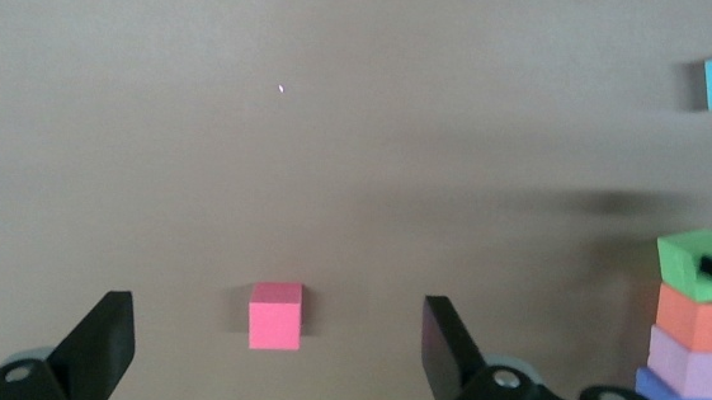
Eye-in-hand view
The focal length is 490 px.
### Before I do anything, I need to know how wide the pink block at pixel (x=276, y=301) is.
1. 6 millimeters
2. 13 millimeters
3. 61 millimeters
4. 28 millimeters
3. 61 millimeters

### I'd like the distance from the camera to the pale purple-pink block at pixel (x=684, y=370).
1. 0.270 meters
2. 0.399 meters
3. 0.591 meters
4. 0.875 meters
3. 0.591 meters

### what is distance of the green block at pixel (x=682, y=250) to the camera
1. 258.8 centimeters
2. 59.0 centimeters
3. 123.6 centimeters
2. 59.0 centimeters

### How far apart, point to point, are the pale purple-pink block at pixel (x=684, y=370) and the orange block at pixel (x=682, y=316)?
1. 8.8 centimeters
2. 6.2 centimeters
2. 6.2 centimeters

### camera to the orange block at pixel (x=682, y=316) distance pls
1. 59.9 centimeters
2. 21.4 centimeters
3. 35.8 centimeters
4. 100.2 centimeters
1. 59.9 centimeters

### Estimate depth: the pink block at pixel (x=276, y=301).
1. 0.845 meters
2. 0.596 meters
2. 0.596 meters

